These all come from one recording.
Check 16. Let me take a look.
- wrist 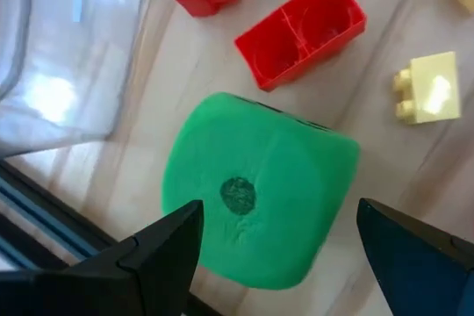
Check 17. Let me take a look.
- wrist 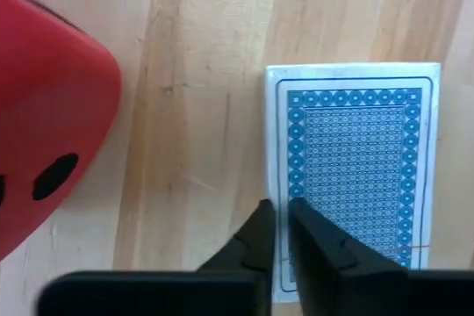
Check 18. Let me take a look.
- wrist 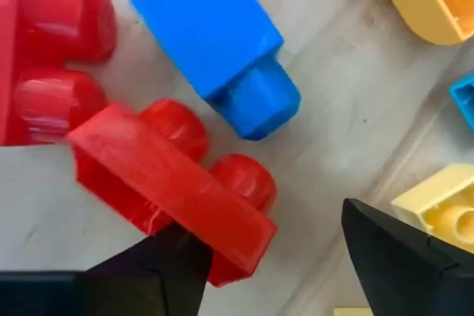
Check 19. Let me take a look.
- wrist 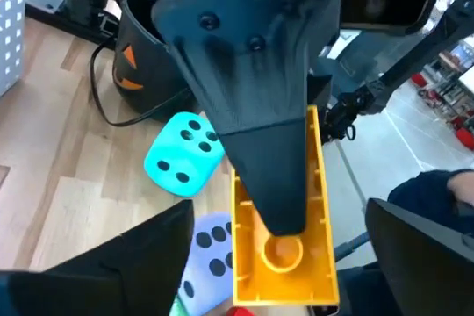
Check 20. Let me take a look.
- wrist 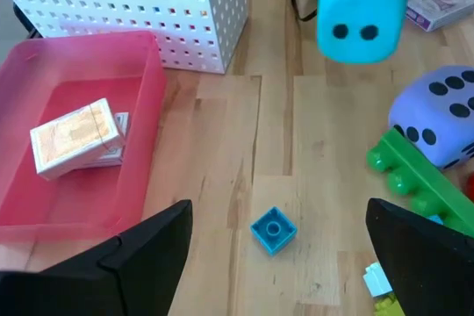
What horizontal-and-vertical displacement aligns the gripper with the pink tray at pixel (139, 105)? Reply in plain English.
5.2 in to the left and 0.4 in up, then it's aligned.

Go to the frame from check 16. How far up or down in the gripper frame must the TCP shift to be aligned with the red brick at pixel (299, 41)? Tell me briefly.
Estimate: 2.5 in up.

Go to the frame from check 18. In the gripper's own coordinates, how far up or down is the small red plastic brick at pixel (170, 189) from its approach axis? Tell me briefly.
Looks like 0.9 in up.

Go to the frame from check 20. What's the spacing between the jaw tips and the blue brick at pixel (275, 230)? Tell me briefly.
roughly 6.7 in

